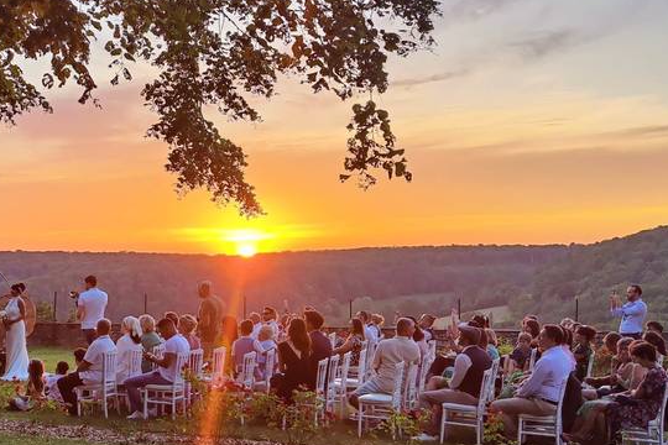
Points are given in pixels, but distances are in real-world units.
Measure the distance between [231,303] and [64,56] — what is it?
84.8 ft

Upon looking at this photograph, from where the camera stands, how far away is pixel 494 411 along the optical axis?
10871 mm

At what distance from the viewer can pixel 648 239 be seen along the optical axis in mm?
59089

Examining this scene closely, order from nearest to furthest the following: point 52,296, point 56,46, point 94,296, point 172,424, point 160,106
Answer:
point 56,46, point 160,106, point 172,424, point 94,296, point 52,296

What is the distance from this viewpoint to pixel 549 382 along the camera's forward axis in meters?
10.4

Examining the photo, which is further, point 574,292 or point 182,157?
point 574,292

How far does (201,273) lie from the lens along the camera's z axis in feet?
173

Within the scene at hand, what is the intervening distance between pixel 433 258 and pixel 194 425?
42.9 m

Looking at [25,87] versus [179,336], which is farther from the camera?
[179,336]

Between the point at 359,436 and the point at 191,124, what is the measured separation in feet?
13.4

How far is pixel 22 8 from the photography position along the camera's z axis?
751cm

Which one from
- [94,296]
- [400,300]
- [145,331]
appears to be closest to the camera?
[145,331]

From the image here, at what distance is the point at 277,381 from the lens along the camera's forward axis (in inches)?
482

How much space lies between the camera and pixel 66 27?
746 cm

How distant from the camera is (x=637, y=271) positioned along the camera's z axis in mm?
53286

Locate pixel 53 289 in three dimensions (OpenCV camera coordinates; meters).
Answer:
(-9.34, 2.25, 32.11)

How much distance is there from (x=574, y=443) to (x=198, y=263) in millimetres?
45110

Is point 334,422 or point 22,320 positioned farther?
point 22,320

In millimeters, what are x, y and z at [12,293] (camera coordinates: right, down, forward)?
(-5497, 1217, 16481)

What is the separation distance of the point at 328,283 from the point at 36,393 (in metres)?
35.9

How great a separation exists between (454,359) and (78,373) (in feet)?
15.9

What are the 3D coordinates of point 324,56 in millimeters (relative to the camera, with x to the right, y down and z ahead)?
(-65, -1124, 6642)

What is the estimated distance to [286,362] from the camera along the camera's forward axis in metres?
12.2
